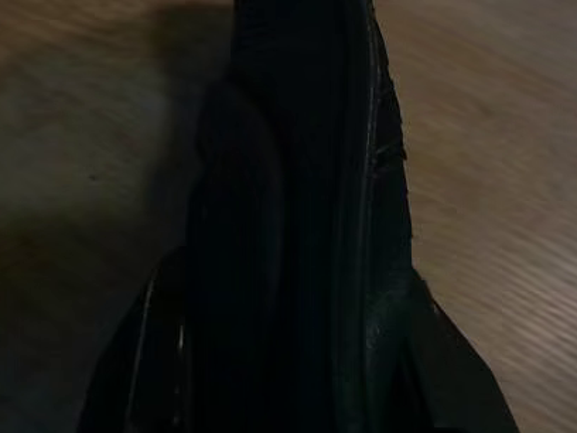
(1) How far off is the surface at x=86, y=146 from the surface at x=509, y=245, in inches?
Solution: 5.2 inches
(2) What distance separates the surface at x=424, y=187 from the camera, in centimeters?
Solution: 18.8 centimeters
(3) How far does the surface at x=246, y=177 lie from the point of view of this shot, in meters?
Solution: 0.081 meters
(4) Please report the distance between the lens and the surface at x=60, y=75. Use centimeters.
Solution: 19.2 centimeters
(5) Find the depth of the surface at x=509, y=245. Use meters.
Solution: 0.179 meters
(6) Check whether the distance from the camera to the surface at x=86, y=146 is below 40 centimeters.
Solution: yes
